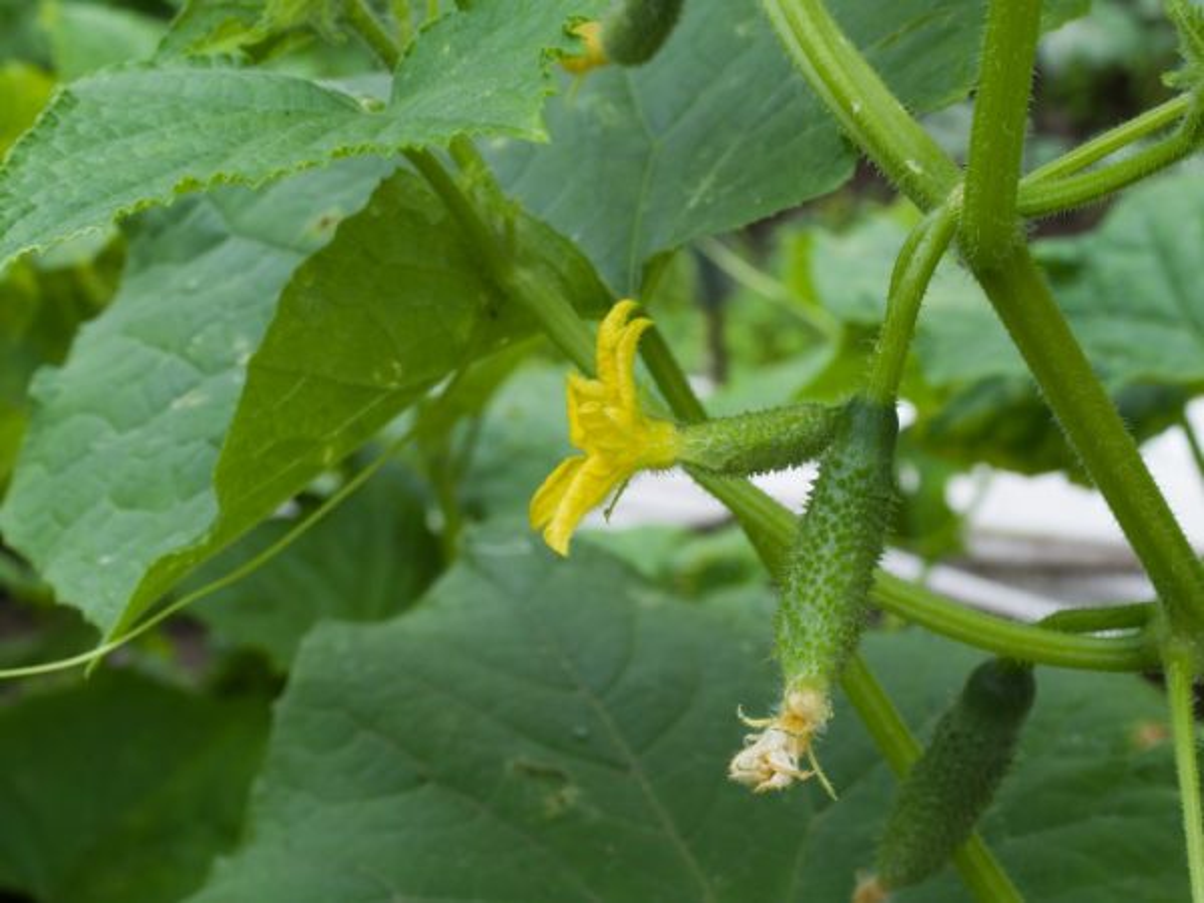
1. Estimate the true distance between the young cucumber located at 825,594 and the yellow cucumber flower located at 603,434. (in metres) Digits only.
0.045
2. Determine whether the point at 723,115 is positioned farther from the camera than the yellow cucumber flower located at 603,434.
Yes
3. Let me know whether the young cucumber located at 825,594 is farther from the camera than 0.3 metres.
Yes
